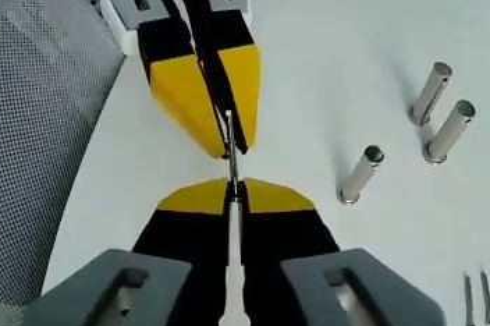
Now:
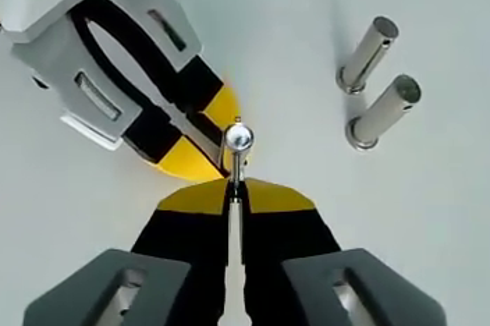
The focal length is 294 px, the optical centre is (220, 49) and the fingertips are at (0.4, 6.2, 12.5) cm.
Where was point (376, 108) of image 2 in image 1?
[442, 132]
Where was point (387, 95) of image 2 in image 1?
[450, 120]
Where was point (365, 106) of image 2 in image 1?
[433, 133]
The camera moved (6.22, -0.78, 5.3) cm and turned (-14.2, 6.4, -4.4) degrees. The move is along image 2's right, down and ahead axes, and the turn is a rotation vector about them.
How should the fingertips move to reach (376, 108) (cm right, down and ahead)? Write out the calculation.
Same point in image 1: (442, 132)
Lens distortion: too large to triangulate
Depth by eye: about 16.0 cm
Right of the camera: about 9.6 cm
Down from the camera: about 3.6 cm
Offset = (right, down, depth) - fingertips = (9.6, 3.6, 16.0) - (0.4, 6.2, 12.5) = (9.2, -2.6, 3.5) cm
Would the fingertips close on that exact spot? no
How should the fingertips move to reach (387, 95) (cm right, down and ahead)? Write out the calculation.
Same point in image 1: (450, 120)
Lens distortion: too large to triangulate
Depth by eye: about 14.9 cm
Right of the camera: about 9.7 cm
Down from the camera: about 2.6 cm
Offset = (right, down, depth) - fingertips = (9.7, 2.6, 14.9) - (0.4, 6.2, 12.5) = (9.3, -3.6, 2.4) cm
Would the fingertips close on that exact spot? no
